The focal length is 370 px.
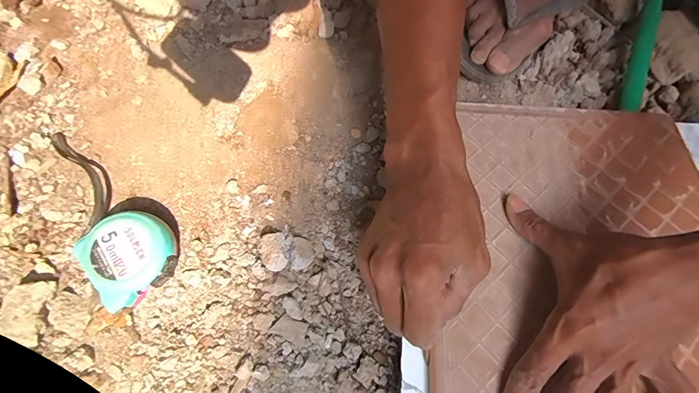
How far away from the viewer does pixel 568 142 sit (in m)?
0.35

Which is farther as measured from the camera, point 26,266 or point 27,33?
point 27,33

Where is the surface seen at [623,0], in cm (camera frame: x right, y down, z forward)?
(33.1, -23.7, 44.6)

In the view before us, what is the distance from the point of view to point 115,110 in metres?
0.35

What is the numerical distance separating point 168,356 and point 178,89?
24.6 cm

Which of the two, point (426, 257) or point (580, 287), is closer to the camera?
point (426, 257)

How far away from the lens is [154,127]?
0.35m

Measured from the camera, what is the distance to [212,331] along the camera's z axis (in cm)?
30.7

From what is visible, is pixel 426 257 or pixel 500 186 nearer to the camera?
pixel 426 257

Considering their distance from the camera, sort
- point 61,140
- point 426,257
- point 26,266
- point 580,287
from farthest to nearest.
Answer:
point 61,140 > point 26,266 > point 580,287 > point 426,257

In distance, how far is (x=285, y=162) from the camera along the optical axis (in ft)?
1.17

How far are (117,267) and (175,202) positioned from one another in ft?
0.24

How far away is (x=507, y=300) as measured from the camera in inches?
11.31

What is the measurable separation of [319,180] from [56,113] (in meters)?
0.26

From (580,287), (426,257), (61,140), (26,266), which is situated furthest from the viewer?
(61,140)

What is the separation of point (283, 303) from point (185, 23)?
32.7cm

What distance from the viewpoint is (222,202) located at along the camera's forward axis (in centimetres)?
33.8

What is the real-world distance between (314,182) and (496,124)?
18.4 cm

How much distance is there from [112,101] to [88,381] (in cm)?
24.7

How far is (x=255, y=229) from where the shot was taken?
339 mm

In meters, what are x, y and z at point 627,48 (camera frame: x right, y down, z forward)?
(0.332, -0.177, 0.441)

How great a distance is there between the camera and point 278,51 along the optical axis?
16.06 inches

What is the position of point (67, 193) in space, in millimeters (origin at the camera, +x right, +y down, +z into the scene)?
(-252, -2, 330)
